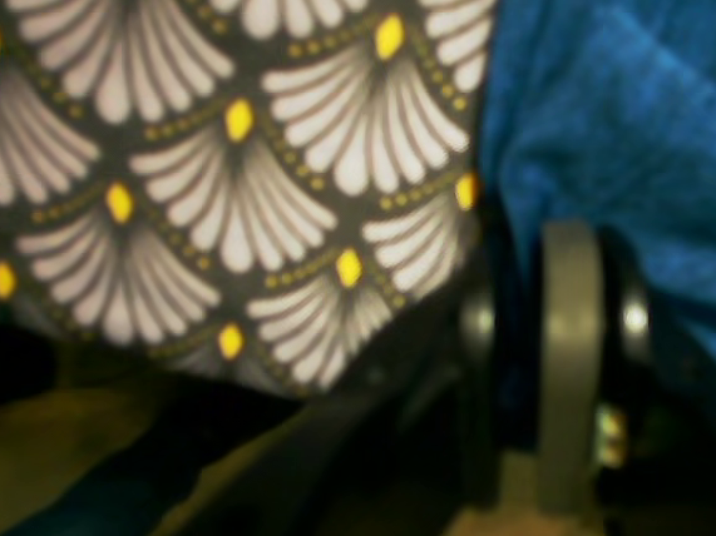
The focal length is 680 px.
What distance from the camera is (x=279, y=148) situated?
122 mm

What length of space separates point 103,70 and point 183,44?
0.014 m

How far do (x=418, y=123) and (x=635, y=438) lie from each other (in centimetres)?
6.1

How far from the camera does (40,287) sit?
5.47 inches

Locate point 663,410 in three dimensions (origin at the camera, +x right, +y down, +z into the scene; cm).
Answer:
(3.6, 1.7, 7.6)

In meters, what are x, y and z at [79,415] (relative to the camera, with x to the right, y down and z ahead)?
(-0.369, 0.207, 1.056)

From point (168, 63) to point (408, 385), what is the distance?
0.230 ft

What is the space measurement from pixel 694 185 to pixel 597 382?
0.118 ft

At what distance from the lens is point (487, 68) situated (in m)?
0.110

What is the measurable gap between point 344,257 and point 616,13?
0.061 metres

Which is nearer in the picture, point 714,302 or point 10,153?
point 714,302

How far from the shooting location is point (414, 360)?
88 millimetres

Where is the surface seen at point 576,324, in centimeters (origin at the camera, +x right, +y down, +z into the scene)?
(3.0, 0.8, 9.1)

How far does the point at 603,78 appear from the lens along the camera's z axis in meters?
0.101

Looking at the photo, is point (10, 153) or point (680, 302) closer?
point (680, 302)

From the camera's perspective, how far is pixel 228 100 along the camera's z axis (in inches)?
4.81

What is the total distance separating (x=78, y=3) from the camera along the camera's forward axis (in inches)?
4.85

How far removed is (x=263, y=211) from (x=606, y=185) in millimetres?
58

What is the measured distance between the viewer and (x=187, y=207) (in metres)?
0.128

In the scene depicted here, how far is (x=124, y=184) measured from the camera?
13.0 centimetres

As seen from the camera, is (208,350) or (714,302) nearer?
(714,302)
